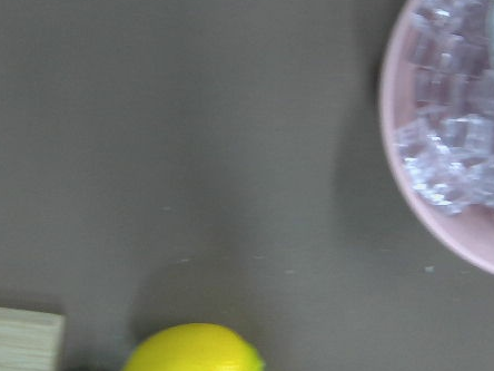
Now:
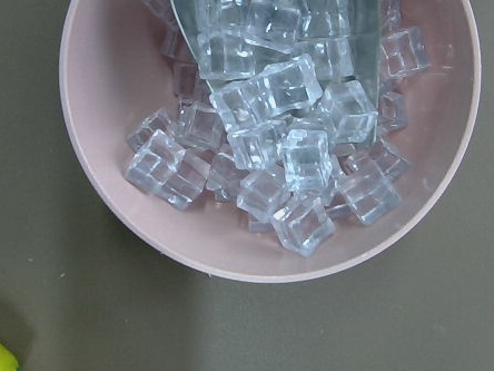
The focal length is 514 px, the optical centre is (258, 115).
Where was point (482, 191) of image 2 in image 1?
out of view
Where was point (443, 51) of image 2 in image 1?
out of view
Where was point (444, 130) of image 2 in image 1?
out of view
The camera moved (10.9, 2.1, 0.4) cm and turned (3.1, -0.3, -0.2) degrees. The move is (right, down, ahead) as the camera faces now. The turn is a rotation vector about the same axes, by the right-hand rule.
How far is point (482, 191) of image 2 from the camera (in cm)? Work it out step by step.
Same point in image 1: out of view, so can't triangulate
Estimated depth ≈ 34.3 cm
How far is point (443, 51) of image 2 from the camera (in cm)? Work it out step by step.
Same point in image 1: out of view, so can't triangulate
Estimated depth ≈ 27.2 cm
